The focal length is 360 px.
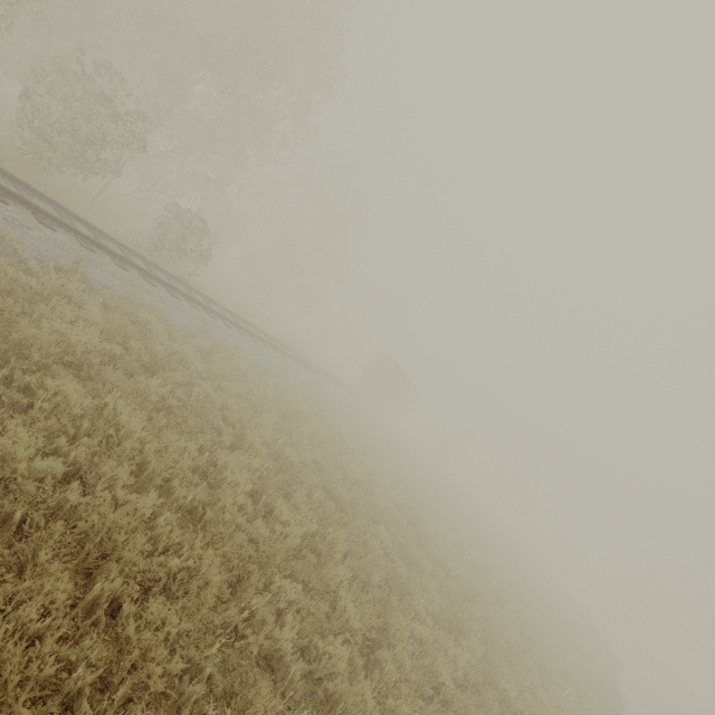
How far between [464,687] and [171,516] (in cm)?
681

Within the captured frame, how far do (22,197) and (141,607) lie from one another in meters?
9.45

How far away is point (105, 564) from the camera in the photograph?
141 inches

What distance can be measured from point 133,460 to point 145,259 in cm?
1011

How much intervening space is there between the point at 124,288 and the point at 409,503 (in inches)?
529

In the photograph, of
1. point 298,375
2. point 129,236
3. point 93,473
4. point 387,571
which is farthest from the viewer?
point 298,375

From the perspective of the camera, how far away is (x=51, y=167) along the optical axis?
12.6m

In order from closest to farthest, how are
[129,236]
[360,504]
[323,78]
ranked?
[360,504] < [129,236] < [323,78]

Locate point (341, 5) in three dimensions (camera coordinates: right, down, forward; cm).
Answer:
(-93, -2020, 2048)

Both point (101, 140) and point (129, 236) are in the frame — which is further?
point (129, 236)

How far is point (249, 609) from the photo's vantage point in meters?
4.48

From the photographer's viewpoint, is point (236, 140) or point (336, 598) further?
point (236, 140)

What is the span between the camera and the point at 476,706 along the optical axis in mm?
6480

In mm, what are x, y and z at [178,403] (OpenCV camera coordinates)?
(-3619, 936, 7215)

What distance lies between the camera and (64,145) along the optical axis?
12.1 m

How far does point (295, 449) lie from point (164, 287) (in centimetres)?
726

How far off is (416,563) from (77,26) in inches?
1008

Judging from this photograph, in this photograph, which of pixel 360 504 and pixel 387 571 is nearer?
pixel 387 571

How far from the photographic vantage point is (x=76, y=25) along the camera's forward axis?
628 inches

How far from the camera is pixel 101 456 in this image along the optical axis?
4.73 metres

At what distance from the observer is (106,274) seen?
372 inches

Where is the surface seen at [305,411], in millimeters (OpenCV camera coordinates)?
(-2066, 2155, 14219)

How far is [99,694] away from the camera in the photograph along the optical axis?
2.95 metres
